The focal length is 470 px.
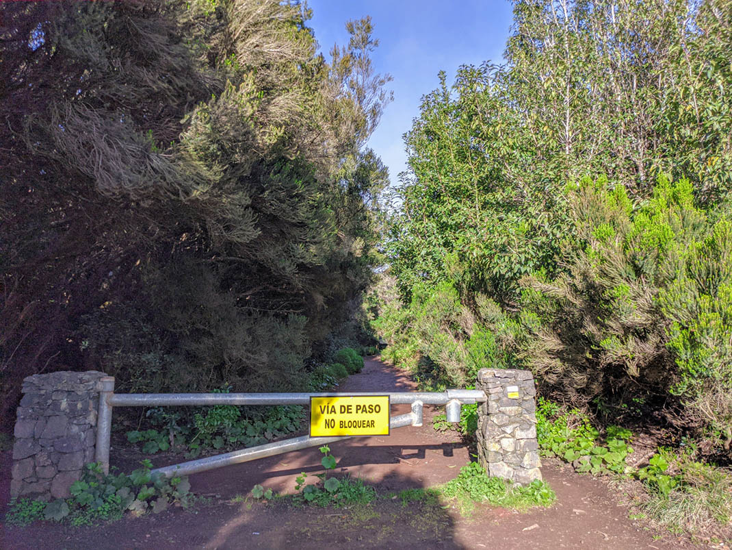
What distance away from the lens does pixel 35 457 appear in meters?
4.38

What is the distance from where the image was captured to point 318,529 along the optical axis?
4.22 meters

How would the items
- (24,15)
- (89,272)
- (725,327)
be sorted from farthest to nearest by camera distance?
1. (89,272)
2. (24,15)
3. (725,327)

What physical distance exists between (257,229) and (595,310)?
15.2 ft

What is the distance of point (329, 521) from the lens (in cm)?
438

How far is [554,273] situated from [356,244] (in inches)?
222

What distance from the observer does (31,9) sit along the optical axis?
15.7ft

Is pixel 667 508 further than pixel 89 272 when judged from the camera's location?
No

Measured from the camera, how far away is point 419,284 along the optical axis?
31.7 ft

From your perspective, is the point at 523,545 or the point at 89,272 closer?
the point at 523,545

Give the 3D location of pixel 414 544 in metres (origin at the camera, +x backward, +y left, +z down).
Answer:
(-3.99, -0.42, 2.29)

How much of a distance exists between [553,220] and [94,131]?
5753mm

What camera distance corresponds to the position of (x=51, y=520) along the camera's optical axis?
13.5ft

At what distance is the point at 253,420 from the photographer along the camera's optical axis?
7.96 meters

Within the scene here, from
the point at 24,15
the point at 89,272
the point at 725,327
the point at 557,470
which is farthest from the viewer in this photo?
the point at 89,272

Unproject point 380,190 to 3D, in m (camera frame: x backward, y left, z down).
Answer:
(-14.19, -0.42, -2.57)

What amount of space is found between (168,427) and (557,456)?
5510 mm

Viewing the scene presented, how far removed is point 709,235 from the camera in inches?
177

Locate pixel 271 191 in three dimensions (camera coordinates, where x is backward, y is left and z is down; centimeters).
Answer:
(-723, 146, -129)

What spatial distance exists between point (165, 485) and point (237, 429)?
116 inches

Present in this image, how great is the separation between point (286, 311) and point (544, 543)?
20.5 feet

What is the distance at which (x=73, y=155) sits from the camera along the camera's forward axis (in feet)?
16.4

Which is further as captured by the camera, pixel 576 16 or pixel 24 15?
pixel 576 16
